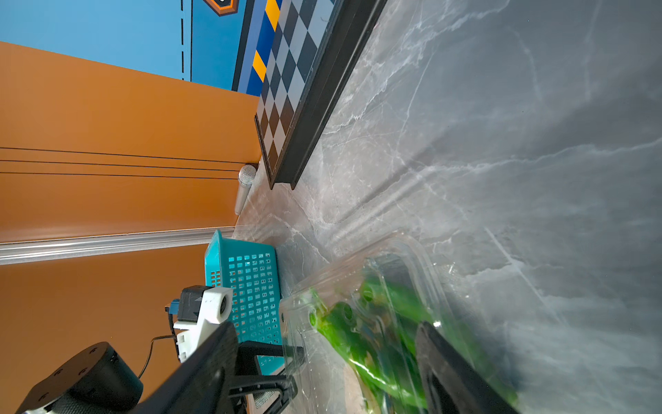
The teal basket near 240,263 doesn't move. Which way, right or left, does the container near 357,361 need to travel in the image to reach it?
left
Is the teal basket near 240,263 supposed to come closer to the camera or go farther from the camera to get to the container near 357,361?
closer
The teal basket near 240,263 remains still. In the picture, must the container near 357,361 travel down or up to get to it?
up
